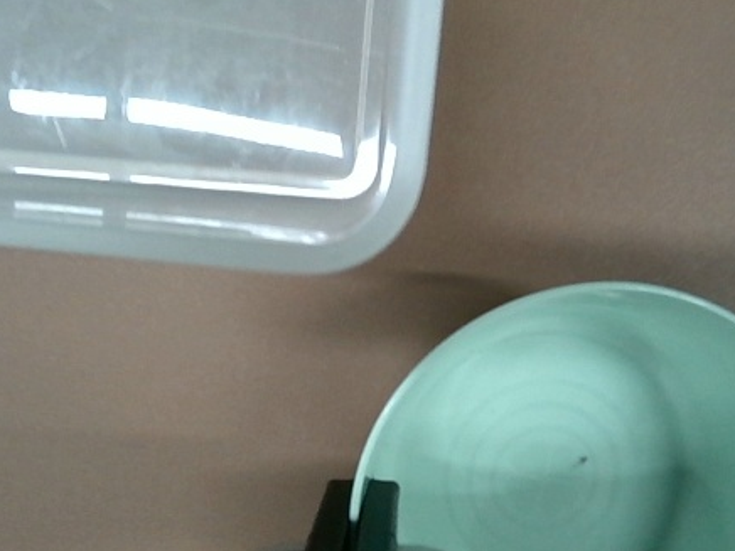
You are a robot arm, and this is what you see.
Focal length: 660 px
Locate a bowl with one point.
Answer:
x=614, y=477
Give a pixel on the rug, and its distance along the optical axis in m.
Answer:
I can't tell, because I don't see any rug.
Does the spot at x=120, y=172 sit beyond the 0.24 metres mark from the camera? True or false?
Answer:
false
